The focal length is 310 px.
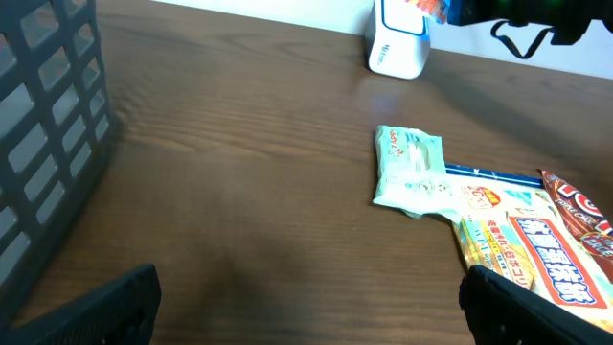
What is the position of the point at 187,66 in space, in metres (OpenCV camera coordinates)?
(-0.154, -0.136, 0.394)

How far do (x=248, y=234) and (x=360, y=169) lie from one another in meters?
0.143

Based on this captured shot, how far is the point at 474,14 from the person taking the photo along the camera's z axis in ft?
1.233

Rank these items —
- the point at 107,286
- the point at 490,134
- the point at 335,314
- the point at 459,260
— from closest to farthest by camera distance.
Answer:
1. the point at 107,286
2. the point at 335,314
3. the point at 459,260
4. the point at 490,134

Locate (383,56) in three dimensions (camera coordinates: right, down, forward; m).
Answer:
(0.113, -0.176, 0.465)

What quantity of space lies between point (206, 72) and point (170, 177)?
0.588 feet

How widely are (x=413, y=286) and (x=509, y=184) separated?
163mm

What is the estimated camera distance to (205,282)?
0.724 feet

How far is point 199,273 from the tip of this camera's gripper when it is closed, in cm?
15.5

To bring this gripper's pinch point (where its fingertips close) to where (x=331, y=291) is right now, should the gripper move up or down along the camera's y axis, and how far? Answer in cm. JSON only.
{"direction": "down", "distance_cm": 5.6}

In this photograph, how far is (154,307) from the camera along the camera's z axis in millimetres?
94

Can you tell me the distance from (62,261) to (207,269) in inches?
3.76

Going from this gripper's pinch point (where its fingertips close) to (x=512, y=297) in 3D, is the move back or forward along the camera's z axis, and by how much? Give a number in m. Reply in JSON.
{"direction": "back", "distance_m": 0.022}

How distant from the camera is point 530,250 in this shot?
0.829ft

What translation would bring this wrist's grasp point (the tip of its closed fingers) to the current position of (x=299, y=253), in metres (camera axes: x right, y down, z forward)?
(-0.006, 0.031, 0.157)

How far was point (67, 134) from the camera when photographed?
7.72 inches

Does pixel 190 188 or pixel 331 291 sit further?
pixel 190 188

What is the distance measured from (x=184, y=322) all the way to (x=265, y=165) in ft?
0.512

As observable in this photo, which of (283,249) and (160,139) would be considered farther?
(160,139)

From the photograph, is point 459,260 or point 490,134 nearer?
point 459,260

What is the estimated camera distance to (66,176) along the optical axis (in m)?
0.202

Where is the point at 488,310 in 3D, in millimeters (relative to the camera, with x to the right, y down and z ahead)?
(48, 37, 83)

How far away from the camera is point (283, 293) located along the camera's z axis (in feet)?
0.747

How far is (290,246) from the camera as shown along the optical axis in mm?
255

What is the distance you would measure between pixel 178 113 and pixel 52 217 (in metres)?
0.168

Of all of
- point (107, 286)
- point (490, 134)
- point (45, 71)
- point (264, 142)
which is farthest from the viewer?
point (490, 134)

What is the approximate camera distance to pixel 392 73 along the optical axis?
1.590 ft
